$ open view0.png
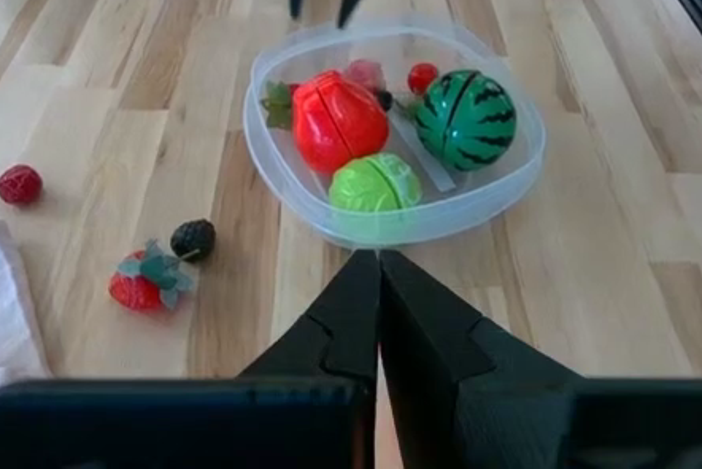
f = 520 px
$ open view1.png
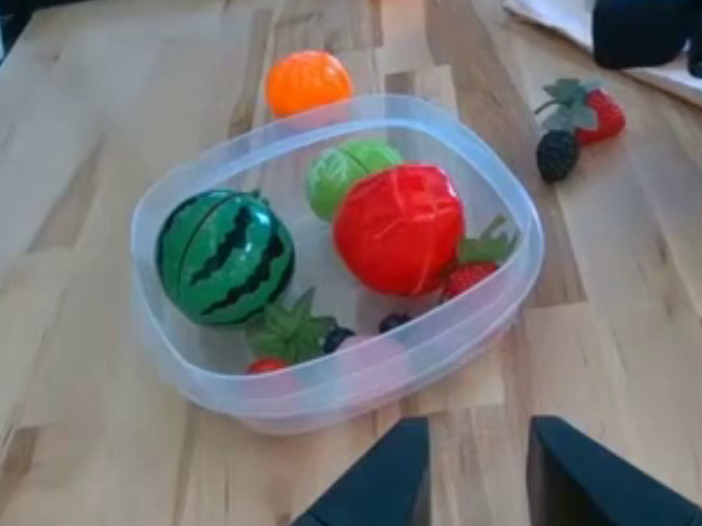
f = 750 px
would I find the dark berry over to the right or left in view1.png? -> right
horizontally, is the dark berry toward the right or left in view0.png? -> left
